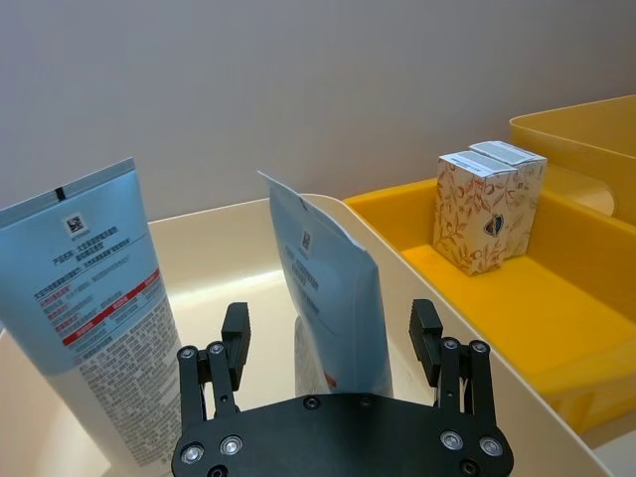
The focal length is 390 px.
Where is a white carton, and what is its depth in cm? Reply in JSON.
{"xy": [471, 229], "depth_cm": 34.0}
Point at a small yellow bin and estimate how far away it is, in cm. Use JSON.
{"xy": [557, 308], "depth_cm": 31.8}
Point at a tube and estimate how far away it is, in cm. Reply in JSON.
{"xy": [84, 307], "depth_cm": 15.6}
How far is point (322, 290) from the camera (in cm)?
11.7
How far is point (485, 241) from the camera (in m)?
0.343
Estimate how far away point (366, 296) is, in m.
0.103
